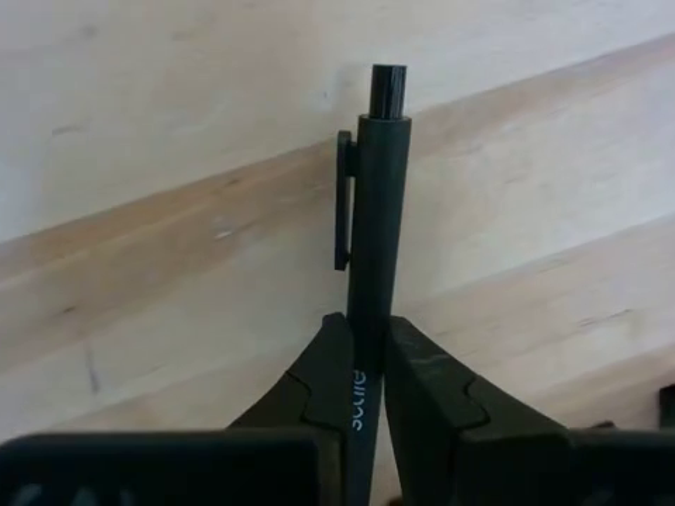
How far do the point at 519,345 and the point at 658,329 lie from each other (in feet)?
0.153

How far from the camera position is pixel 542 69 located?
0.102 m

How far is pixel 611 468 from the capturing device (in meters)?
0.035

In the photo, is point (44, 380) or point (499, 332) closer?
point (44, 380)

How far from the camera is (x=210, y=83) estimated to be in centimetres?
8.9

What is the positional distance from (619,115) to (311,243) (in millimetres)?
80

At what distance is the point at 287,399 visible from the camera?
0.065 meters

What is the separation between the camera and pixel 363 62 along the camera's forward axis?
0.094 m

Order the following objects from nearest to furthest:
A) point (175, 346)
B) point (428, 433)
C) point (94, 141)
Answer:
point (428, 433) < point (94, 141) < point (175, 346)

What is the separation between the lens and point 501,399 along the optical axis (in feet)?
0.218

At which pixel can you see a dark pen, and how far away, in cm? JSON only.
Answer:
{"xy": [373, 224], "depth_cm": 9.1}

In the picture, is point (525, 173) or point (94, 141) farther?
point (525, 173)

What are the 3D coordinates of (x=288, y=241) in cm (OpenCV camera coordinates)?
(-1.1, -0.3, 10.5)

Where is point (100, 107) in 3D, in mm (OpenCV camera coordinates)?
(-46, -28, 87)

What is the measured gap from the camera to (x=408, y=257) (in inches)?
4.46

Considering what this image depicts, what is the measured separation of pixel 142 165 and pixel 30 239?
0.029 metres

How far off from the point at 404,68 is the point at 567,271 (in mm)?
76

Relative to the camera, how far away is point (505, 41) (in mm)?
98
